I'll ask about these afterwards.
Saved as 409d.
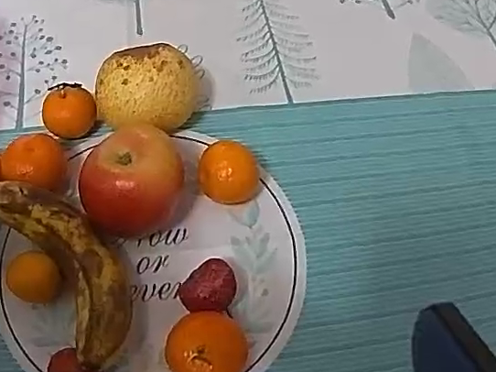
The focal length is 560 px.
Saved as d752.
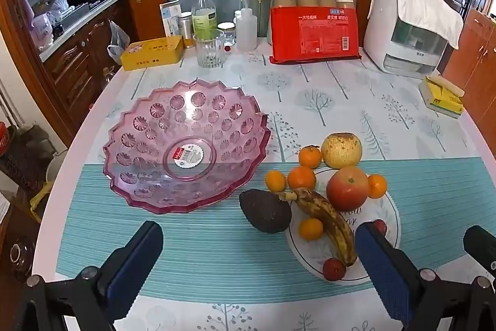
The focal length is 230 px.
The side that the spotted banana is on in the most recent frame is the right.
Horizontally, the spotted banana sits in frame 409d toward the left.
